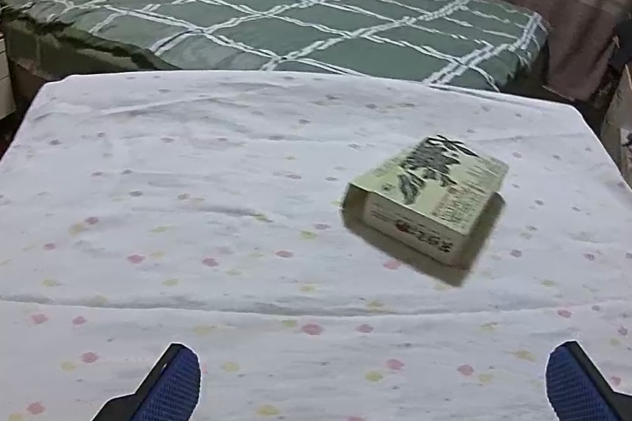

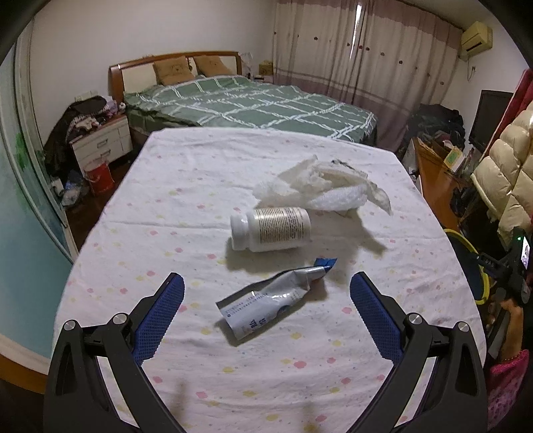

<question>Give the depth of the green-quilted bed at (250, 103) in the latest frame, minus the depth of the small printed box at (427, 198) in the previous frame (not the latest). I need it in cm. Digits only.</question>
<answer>107.5</answer>
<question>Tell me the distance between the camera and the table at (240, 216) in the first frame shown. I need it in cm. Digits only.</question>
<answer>30.8</answer>
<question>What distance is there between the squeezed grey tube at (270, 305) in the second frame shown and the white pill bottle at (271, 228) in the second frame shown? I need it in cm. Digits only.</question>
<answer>7.6</answer>
